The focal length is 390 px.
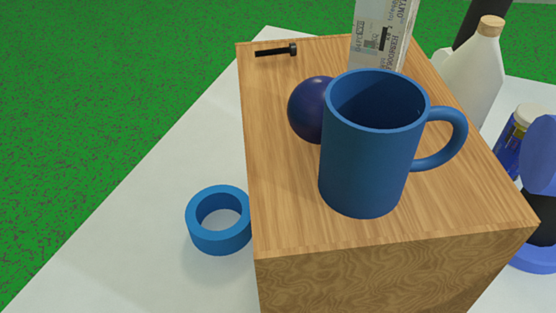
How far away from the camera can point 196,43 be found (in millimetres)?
2421

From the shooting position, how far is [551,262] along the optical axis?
57.9 centimetres

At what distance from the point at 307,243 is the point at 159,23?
2.63 m

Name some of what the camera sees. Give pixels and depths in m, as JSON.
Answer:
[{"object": "bolt", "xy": [278, 51], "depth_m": 0.432}, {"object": "mug", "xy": [373, 156], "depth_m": 0.241}]

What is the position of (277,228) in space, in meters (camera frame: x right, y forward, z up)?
(0.000, 0.286, -0.053)

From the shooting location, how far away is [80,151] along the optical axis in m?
1.79

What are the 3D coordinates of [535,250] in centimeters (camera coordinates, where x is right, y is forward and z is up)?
(38.9, 59.3, -14.2)

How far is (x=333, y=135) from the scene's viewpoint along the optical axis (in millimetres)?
249

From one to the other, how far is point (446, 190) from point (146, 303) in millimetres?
470

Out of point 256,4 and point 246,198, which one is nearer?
point 246,198

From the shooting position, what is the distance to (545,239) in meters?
0.58

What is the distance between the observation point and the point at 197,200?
653mm

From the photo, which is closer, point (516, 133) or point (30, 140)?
point (516, 133)

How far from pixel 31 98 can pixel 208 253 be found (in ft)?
6.30

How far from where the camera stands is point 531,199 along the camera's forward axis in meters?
0.56

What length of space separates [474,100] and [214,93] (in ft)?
1.88

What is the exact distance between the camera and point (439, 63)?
723 mm

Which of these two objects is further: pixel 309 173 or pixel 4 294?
pixel 4 294
